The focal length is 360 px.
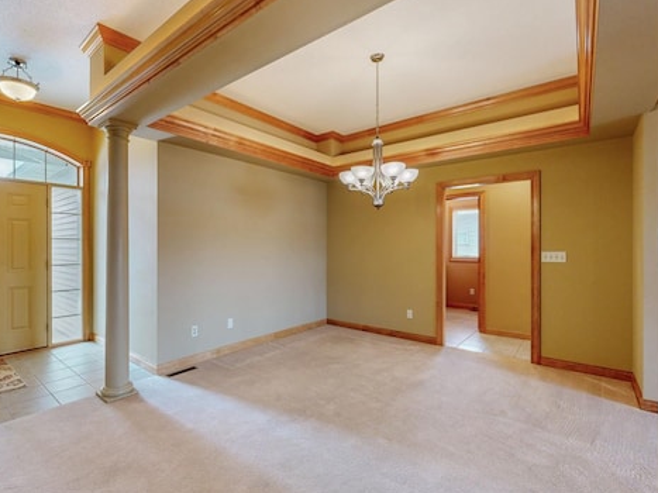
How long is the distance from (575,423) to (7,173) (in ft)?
19.6

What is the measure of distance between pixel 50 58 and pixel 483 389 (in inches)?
192

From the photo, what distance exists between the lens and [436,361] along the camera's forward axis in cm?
427

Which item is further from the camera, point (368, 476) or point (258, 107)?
point (258, 107)

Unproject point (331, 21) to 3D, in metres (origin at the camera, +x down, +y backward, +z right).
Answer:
(-1.09, -1.77, 0.00)

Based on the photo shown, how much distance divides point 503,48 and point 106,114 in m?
3.35

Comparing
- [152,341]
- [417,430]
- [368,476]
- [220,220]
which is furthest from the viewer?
[220,220]

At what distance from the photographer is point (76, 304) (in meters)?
4.41

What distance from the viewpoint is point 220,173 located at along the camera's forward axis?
4.14 m

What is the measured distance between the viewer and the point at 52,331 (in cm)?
417

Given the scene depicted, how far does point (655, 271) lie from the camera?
322 cm

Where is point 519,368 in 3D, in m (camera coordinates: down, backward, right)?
(1.29, -4.15, 1.98)

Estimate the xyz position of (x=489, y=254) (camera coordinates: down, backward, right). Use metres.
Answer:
(0.11, -5.84, 2.37)

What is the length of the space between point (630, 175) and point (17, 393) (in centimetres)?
601

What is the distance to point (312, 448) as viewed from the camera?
2373 millimetres

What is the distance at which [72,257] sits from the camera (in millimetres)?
4360

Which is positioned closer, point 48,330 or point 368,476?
point 368,476

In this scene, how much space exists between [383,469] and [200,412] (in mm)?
1437

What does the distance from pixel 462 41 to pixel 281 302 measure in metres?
3.56

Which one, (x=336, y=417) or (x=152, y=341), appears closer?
(x=336, y=417)

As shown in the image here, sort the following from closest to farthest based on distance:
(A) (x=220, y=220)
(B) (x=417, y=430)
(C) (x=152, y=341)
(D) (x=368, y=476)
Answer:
(D) (x=368, y=476) → (B) (x=417, y=430) → (C) (x=152, y=341) → (A) (x=220, y=220)

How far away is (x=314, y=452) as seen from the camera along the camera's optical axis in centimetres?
233

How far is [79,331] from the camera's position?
4.42 meters
